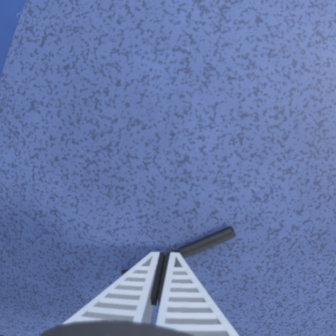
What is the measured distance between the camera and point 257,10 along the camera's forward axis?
0.392ft

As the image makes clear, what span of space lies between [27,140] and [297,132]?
0.448 ft

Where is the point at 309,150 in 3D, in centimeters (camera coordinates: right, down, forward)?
(6.8, -0.9, 13.7)

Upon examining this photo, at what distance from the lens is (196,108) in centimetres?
13.6

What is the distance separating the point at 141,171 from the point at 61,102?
5.2 centimetres

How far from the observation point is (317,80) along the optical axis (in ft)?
0.413

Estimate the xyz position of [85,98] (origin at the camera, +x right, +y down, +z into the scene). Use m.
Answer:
(-0.040, -0.033, 0.140)

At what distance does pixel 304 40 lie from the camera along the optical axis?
121 mm

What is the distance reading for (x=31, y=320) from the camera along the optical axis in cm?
19.4

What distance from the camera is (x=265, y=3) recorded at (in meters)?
0.118

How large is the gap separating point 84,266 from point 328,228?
142 millimetres

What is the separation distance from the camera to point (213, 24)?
4.87 inches

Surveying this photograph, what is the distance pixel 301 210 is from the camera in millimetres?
147

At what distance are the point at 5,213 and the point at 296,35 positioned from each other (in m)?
0.184

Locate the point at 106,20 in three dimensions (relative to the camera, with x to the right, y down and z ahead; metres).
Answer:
(-0.030, -0.067, 0.127)

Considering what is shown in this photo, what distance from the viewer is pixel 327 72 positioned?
0.124 meters
